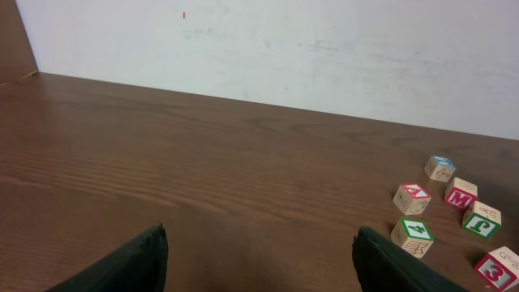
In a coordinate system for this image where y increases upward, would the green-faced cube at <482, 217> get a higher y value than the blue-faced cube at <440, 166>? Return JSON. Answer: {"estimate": "no"}
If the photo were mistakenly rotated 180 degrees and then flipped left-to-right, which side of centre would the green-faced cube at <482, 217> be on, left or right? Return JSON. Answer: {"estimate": "right"}
